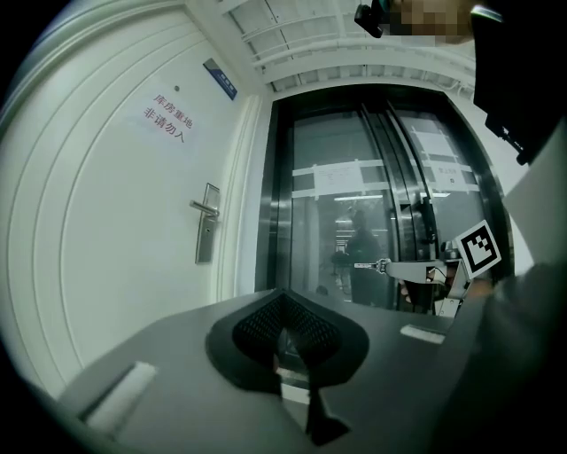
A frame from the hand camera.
What's the range from the camera to the spot at pixel column 334, row 169, in millimeters?
Answer:
857 mm
What's the range from the camera to the spot at pixel column 336, row 206, in millimeters?
Answer:
803 mm
What's the range from the camera to the spot at pixel column 322, row 157, in millimeters?
Answer:
914 mm
